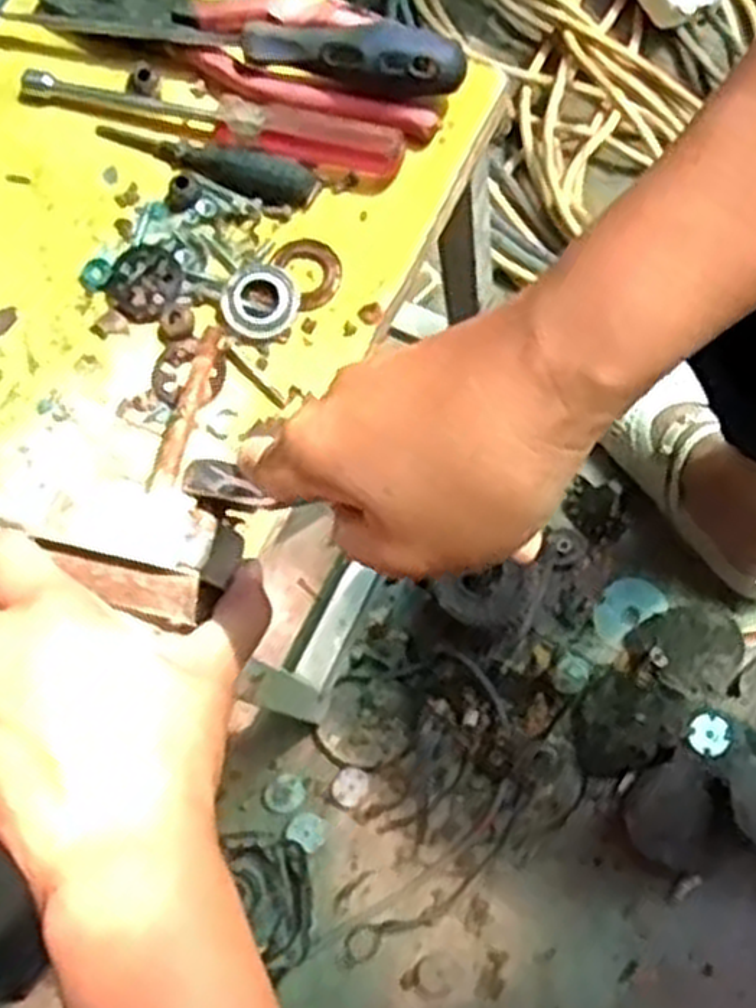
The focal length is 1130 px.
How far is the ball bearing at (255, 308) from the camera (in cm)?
50.1
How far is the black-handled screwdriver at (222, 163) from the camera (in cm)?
51.4
